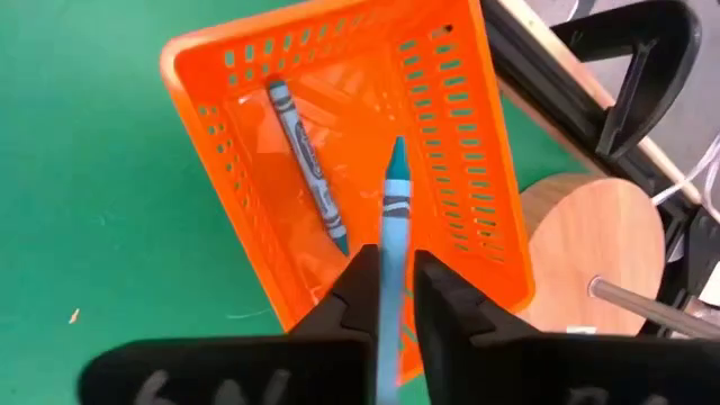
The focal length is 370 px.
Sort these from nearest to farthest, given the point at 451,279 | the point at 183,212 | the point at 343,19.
1. the point at 451,279
2. the point at 343,19
3. the point at 183,212

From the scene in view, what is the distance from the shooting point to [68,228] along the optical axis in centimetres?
16.9

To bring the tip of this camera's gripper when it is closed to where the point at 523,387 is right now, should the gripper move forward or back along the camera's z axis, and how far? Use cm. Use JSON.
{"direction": "back", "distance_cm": 6.4}

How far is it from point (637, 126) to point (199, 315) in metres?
0.27

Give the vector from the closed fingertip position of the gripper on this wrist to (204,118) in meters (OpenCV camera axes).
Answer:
(-0.067, -0.049, 0.019)

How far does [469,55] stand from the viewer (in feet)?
0.49

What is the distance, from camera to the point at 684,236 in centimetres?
29.2

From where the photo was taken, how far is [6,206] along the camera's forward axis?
0.525 ft

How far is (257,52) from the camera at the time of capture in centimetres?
13.0

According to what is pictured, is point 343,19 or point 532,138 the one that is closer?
point 343,19

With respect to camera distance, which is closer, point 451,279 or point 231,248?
point 451,279

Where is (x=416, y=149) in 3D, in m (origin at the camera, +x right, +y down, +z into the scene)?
(0.029, -0.030, 0.202)

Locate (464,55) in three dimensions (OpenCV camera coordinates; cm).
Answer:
(4.2, -6.2, 15.1)

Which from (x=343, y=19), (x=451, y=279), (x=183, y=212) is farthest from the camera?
(x=183, y=212)

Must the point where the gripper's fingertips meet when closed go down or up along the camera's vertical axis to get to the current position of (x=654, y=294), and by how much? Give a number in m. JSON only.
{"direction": "down", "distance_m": 0.046}

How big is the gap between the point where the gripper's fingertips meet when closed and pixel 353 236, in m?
0.09

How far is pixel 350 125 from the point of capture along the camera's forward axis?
0.623 feet

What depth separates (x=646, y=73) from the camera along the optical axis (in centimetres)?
21.4

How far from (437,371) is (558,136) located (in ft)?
0.68

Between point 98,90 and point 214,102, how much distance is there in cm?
6.0

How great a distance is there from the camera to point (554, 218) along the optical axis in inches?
8.10

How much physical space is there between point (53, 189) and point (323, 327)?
17.2 cm

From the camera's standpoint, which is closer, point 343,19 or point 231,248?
point 343,19

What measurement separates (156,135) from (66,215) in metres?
0.06

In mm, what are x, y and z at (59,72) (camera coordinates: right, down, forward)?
(-135, -58, 160)

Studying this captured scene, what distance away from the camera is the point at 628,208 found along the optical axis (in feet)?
0.76

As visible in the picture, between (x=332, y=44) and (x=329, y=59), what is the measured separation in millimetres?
21
